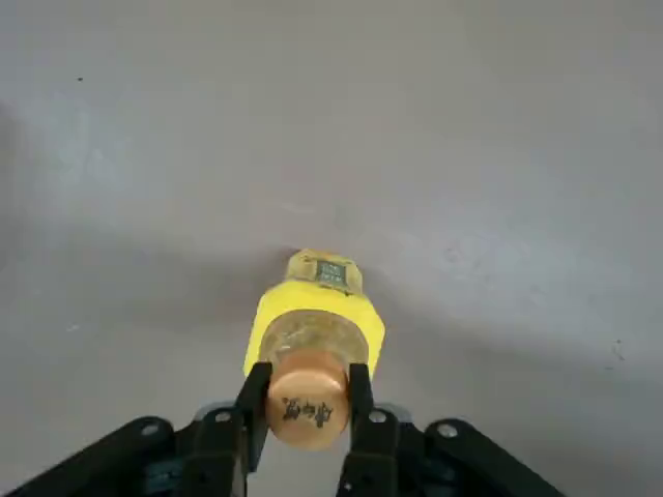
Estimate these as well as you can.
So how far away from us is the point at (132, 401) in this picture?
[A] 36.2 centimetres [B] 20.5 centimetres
A
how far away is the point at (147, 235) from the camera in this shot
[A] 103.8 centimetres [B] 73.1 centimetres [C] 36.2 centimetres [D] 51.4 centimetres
C
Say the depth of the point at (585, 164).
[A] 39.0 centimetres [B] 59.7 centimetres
A
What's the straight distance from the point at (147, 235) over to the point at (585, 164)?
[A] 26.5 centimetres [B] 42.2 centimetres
B
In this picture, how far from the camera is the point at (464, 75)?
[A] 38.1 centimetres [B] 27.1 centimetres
A
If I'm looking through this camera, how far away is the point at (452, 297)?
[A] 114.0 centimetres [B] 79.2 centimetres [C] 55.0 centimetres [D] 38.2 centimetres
D
